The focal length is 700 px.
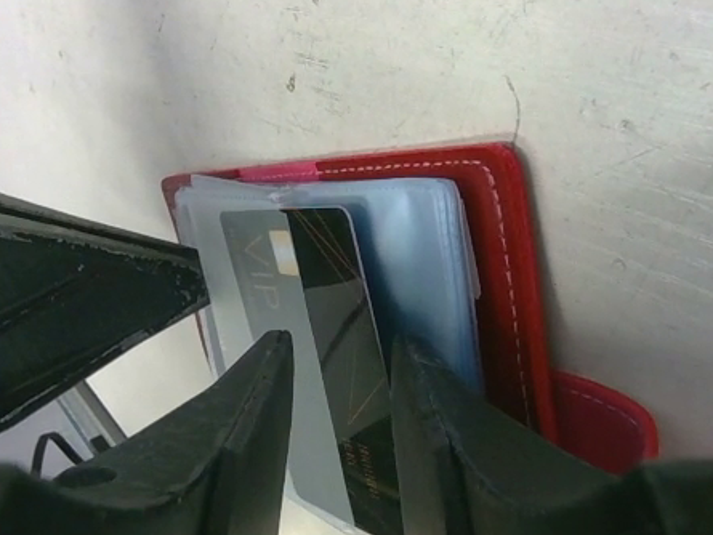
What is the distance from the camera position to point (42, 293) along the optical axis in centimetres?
19.1

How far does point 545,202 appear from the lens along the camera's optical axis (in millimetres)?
113

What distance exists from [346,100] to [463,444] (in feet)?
0.28

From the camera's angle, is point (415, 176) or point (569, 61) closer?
point (569, 61)

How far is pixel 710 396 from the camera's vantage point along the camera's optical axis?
0.10m

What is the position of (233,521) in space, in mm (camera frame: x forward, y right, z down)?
(75, -13, 28)

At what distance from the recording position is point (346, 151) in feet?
0.50

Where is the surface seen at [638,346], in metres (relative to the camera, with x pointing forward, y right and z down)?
(0.109, 0.044, 0.012)

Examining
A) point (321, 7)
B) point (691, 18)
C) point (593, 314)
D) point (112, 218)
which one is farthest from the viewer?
point (112, 218)

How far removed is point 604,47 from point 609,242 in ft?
0.10

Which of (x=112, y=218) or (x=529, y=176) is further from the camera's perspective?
(x=112, y=218)

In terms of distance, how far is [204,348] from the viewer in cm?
26.8

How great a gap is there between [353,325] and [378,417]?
2.2 centimetres

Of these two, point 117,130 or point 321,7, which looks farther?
point 117,130

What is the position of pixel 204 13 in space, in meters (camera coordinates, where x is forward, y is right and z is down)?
(0.183, -0.040, -0.067)

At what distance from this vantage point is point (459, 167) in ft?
0.40

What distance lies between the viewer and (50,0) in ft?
0.93

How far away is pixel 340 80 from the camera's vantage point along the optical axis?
0.15 m

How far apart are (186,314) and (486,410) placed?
0.13m

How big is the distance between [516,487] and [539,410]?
58mm

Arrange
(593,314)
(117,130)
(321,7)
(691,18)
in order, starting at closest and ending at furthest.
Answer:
1. (691,18)
2. (593,314)
3. (321,7)
4. (117,130)

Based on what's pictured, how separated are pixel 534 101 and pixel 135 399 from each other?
1.177 feet

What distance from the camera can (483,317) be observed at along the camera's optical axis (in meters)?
0.13
